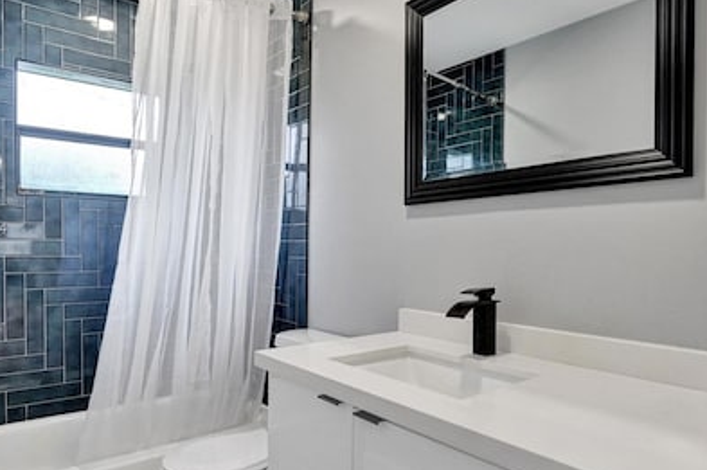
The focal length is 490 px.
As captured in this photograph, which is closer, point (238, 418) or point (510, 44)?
point (510, 44)

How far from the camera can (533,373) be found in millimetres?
1214

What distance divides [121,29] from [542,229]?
243 centimetres

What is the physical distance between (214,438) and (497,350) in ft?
3.89

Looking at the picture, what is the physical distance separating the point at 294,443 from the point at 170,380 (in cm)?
97

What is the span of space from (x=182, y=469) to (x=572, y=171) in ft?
5.12

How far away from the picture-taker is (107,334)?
191cm

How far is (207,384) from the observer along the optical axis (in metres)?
2.10

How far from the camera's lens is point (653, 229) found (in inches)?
45.1

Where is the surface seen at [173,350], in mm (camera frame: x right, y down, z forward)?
(-737, 471, 2031)

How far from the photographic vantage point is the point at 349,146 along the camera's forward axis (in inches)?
81.6

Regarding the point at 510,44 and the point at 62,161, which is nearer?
the point at 510,44

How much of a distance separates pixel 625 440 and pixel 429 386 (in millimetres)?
734

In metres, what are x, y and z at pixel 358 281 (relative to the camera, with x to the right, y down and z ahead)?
(0.02, 0.19, 2.02)

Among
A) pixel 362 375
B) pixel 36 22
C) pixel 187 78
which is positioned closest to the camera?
pixel 362 375

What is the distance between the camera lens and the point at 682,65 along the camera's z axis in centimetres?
109

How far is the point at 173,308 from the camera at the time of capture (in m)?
2.02

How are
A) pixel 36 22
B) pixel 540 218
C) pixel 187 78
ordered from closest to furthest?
pixel 540 218
pixel 187 78
pixel 36 22

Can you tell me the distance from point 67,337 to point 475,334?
2101 millimetres

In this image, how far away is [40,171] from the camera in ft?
7.95

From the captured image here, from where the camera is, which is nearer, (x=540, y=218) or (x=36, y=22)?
(x=540, y=218)

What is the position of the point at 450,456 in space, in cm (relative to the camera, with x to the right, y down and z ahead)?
(17, 39, 87)

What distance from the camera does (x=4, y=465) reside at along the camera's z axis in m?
2.17
